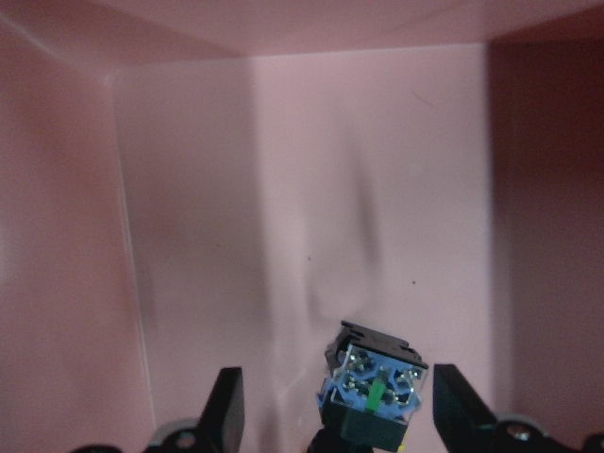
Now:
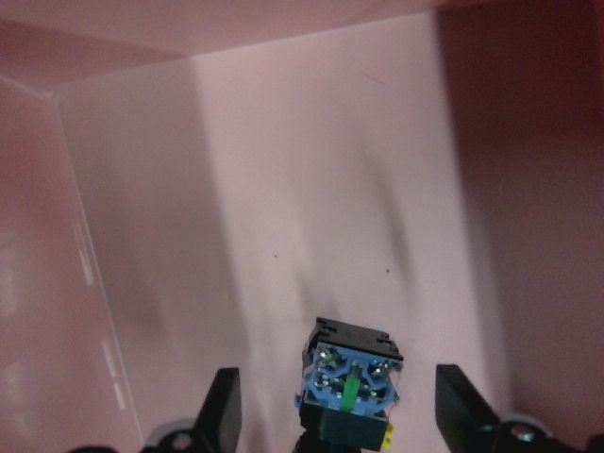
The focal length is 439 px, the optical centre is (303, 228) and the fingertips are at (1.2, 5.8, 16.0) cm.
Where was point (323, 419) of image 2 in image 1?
[346, 419]
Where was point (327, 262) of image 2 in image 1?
[358, 269]
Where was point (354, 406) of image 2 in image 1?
[377, 408]
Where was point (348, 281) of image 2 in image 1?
[375, 289]
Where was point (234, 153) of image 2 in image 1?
[281, 156]
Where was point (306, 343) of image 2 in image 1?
[331, 344]
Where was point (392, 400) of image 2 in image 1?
[413, 406]
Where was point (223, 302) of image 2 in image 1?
[253, 298]
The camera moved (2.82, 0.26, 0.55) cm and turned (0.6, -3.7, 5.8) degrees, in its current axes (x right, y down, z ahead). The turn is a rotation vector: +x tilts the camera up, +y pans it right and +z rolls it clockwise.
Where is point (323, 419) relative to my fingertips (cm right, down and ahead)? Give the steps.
Same point in image 1: (346, 419)
Lens distortion: small
Without the rotation = (346, 419) rotated by (-0.6, 3.7, -5.8) degrees = (395, 420)
Parallax in x = 395 - 323 = 72 px
Pixels from centre = 395 - 303 = 92 px
Depth = (focal length · move right - pixels from centre · move ahead) / parallax = (439 · 2.82 - 92 · 0.55) / 72 = (1237.98 - 50.6) / 72 = 1187.38 / 72 = 16.5 cm
Right of the camera = (x - centre x) · depth / focal length = (323 - 303) · 16.5 / 439 = 0.8 cm
Down from the camera = (y - centre y) · depth / focal length = (419 - 228) · 16.5 / 439 = 7.2 cm
Offset = (right, down, depth) - fingertips = (0.8, 7.2, 16.5) - (1.2, 5.8, 16.0) = (-0.4, 1.4, 0.5) cm
Between the fingers? maybe
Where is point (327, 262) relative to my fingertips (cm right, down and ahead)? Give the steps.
Same point in image 1: (358, 269)
Lens distortion: small
Without the rotation = (358, 269) rotated by (-0.6, 3.7, -5.8) degrees = (391, 267)
Parallax in x = 391 - 327 = 64 px
Pixels from centre = 391 - 303 = 88 px
Depth = (focal length · move right - pixels from centre · move ahead) / parallax = (439 · 2.82 - 88 · 0.55) / 64 = (1237.98 - 48.4) / 64 = 1189.58 / 64 = 18.6 cm
Right of the camera = (x - centre x) · depth / focal length = (327 - 303) · 18.6 / 439 = 1.0 cm
Down from the camera = (y - centre y) · depth / focal length = (262 - 228) · 18.6 / 439 = 1.4 cm
Offset = (right, down, depth) - fingertips = (1.0, 1.4, 18.6) - (1.2, 5.8, 16.0) = (-0.2, -4.4, 2.6) cm
Between the fingers? no
